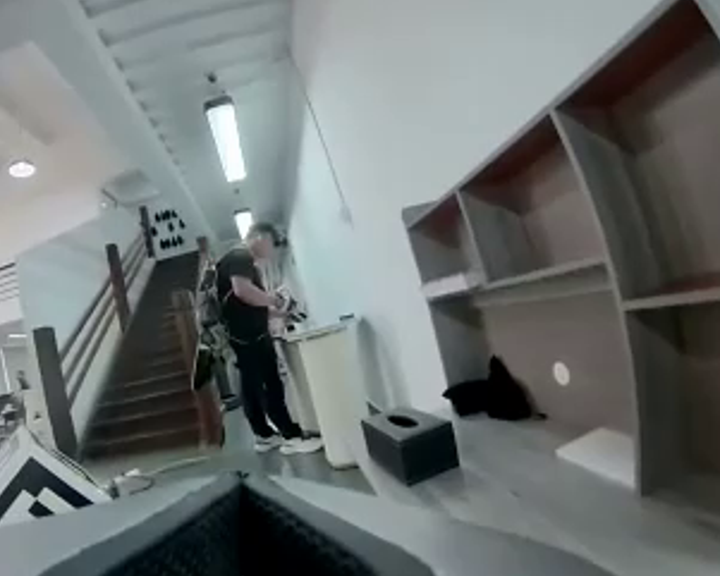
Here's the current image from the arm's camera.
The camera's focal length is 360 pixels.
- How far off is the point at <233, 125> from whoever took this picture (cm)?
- 237.4 centimeters.
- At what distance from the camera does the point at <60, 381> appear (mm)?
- 2593 millimeters.
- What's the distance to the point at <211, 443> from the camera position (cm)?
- 273.0 centimeters.
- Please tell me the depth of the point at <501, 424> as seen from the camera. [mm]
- 907 millimeters.
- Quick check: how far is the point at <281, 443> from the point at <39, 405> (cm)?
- 245.6 centimeters.
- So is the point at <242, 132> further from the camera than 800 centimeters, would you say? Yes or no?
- No.
